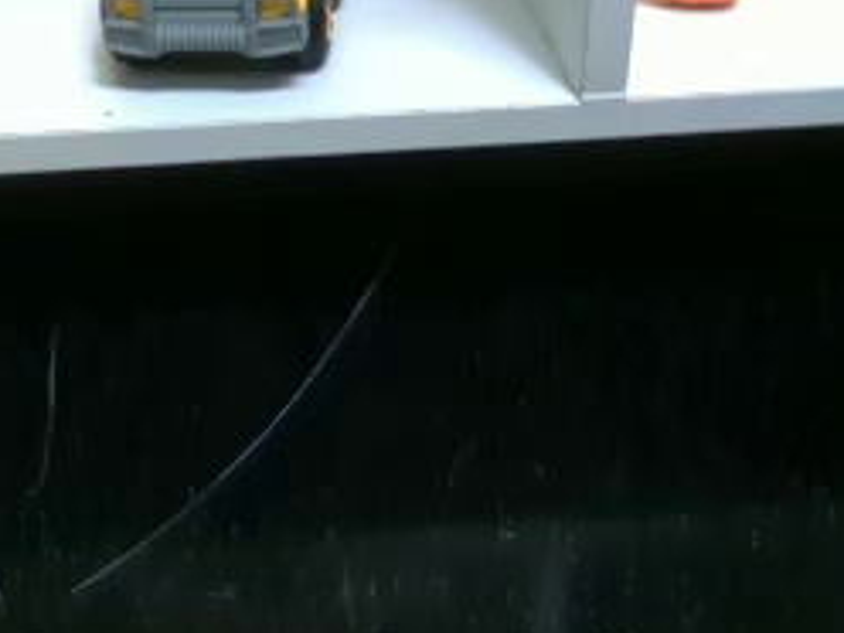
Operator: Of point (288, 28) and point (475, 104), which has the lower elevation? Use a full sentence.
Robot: The one that's lower is point (475, 104).
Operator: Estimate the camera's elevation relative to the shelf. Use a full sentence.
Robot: The camera is 5.9 inches above the shelf.
